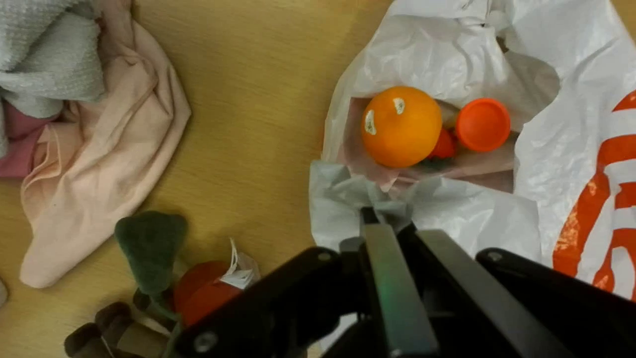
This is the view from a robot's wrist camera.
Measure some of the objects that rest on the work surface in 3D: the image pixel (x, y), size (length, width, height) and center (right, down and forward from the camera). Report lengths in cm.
- plush toy: [151, 241]; [9.5, 5.8, 4.3]; [-16.8, 8.1, 36.8] cm

